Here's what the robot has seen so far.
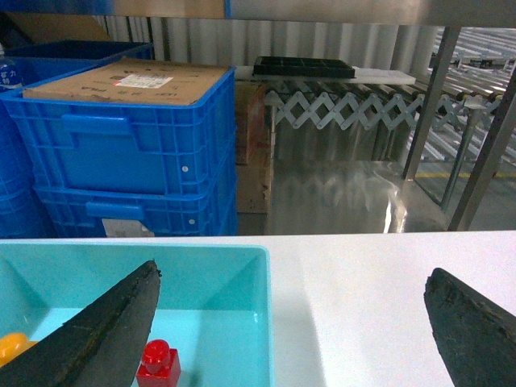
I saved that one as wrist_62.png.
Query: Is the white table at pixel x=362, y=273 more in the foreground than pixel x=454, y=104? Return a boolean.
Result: true
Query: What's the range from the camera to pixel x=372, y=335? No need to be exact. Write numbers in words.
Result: three hundred ninety-three millimetres
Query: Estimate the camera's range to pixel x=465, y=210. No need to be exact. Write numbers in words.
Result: nine hundred eighty-nine millimetres
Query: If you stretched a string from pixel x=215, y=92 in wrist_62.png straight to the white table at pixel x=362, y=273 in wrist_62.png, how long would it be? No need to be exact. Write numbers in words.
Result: four hundred nine millimetres
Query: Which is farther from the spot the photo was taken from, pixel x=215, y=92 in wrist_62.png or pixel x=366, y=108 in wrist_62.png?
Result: pixel x=366, y=108 in wrist_62.png
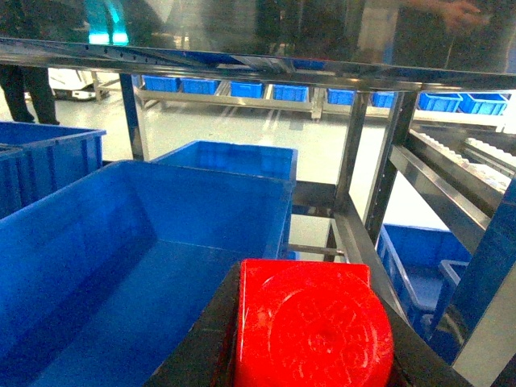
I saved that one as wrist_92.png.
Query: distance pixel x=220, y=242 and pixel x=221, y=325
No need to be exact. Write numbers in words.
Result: five hundred sixty-seven millimetres
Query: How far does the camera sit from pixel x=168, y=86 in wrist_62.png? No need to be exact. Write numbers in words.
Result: six hundred forty-three millimetres
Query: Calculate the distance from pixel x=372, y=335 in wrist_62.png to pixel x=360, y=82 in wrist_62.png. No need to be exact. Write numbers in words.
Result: one thousand three hundred forty-six millimetres
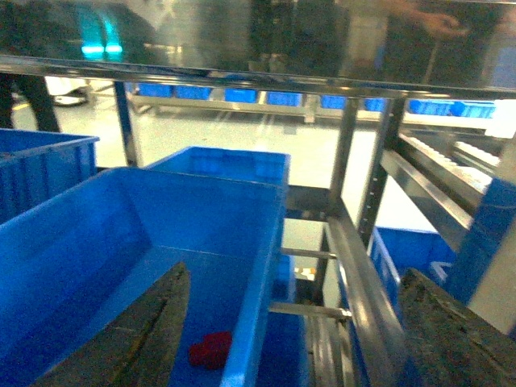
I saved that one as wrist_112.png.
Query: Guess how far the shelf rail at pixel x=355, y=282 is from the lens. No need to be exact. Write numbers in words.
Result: six hundred forty-four millimetres
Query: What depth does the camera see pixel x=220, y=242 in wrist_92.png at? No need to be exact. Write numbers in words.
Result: six hundred twenty-eight millimetres
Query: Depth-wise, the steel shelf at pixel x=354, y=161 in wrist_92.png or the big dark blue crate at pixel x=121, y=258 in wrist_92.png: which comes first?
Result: the big dark blue crate
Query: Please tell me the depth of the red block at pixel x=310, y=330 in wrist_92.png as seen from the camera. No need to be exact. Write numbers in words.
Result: sixty-five millimetres
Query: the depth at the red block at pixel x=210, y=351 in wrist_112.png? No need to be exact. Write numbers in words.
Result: three hundred ninety-nine millimetres
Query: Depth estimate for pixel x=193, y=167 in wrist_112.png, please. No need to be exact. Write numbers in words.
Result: one thousand twelve millimetres
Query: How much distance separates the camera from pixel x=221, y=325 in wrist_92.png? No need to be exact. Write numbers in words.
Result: sixty-seven millimetres
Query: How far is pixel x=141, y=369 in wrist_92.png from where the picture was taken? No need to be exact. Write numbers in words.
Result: four hundred millimetres
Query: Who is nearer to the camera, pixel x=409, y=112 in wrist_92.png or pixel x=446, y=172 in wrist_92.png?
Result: pixel x=446, y=172 in wrist_92.png
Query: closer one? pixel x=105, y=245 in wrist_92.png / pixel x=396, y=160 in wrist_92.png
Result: pixel x=105, y=245 in wrist_92.png
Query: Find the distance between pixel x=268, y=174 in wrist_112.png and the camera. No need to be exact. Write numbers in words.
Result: one thousand seventeen millimetres
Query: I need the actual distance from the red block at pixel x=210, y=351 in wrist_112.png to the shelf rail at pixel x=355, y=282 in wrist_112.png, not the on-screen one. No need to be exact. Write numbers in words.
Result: three hundred fifty millimetres
